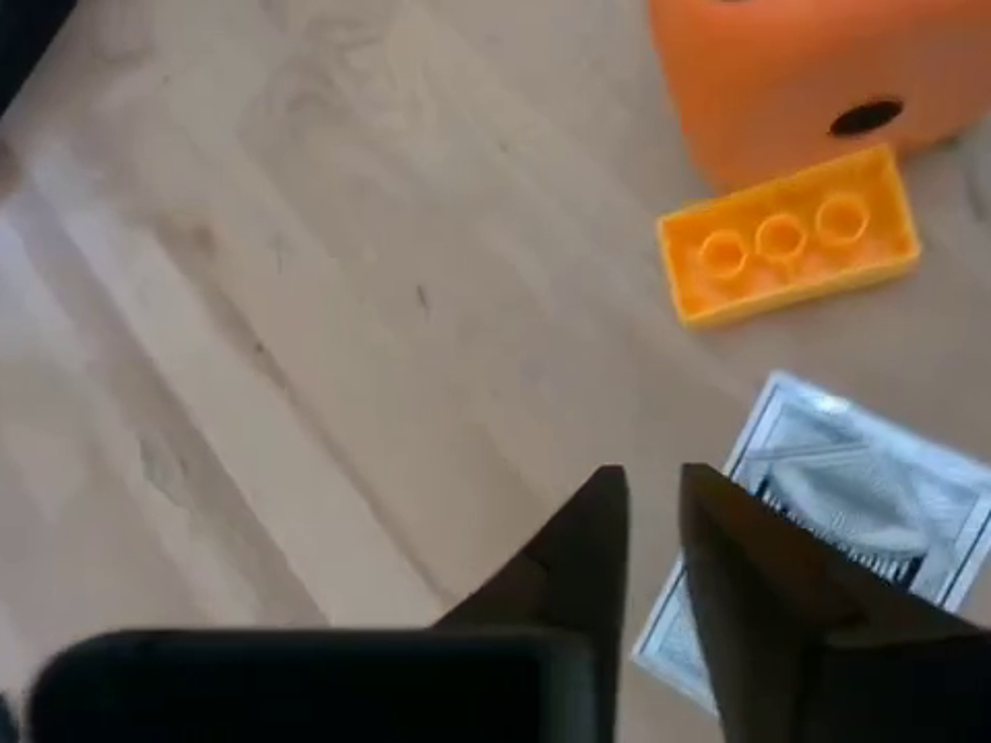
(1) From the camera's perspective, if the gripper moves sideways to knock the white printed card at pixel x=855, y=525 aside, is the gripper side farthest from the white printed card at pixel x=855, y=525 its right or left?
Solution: left
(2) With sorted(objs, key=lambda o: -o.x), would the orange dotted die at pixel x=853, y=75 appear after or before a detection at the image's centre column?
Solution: before
